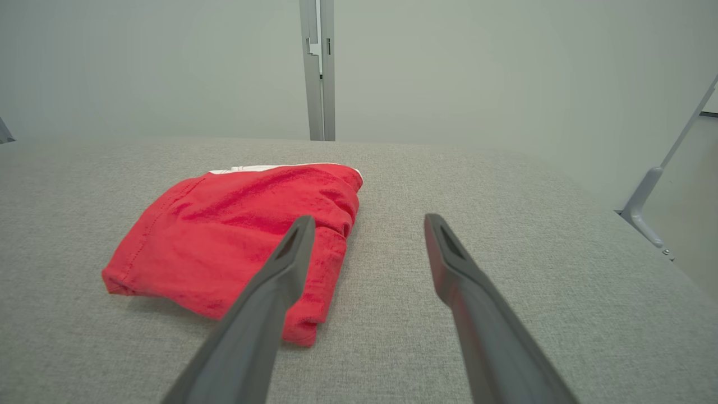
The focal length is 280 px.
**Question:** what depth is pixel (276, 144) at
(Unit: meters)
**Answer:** Maybe 0.442 meters.

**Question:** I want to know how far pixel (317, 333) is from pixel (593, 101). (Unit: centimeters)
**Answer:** roughly 88.6 centimeters

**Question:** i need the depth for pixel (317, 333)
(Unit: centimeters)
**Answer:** Approximately 19.3 centimeters.

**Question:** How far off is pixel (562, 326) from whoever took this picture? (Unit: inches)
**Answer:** The depth is 8.1 inches.

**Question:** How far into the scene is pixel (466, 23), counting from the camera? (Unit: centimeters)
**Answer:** The depth is 60.9 centimeters.

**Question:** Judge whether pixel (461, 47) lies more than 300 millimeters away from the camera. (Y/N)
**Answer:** Y

